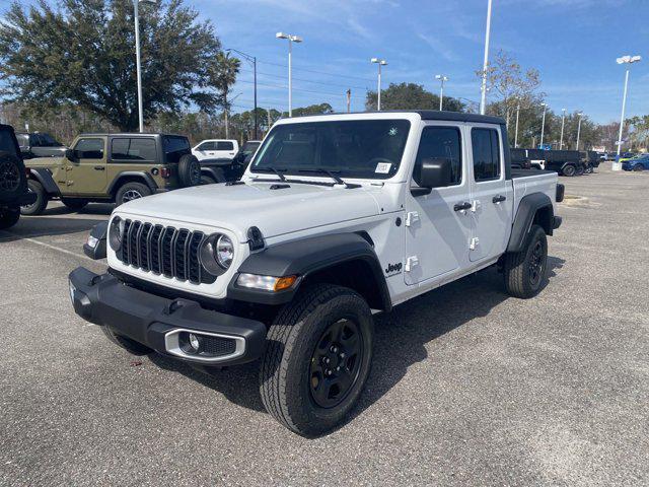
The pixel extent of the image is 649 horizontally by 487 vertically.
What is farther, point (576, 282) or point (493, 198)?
point (576, 282)

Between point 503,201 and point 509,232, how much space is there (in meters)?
0.42

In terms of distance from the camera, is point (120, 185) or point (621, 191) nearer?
point (120, 185)

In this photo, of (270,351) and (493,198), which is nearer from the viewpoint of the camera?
(270,351)

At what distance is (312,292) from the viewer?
2.92 metres

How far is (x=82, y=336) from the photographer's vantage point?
4457 mm

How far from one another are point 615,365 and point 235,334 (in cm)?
317

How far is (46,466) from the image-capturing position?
271 cm

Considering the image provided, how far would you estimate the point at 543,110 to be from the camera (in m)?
58.3

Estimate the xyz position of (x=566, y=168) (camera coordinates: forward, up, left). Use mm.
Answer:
(32344, 4721, -15321)

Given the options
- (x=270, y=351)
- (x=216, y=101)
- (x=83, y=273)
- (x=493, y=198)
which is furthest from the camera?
(x=216, y=101)

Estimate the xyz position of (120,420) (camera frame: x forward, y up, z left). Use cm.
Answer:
(316, -109, 126)

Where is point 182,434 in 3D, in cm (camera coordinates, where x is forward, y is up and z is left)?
(302, -113, 84)

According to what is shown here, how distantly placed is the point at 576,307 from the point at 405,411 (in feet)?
10.3

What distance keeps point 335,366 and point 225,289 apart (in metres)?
0.87

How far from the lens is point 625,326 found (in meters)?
4.96

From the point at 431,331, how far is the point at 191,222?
8.69 ft

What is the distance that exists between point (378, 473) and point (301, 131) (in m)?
2.78

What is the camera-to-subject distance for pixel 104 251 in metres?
3.70

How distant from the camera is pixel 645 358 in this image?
4191mm

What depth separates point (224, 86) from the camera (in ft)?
93.4

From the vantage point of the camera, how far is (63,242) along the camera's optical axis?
8469 millimetres

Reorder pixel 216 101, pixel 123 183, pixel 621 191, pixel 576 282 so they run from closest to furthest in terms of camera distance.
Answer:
pixel 576 282 < pixel 123 183 < pixel 621 191 < pixel 216 101
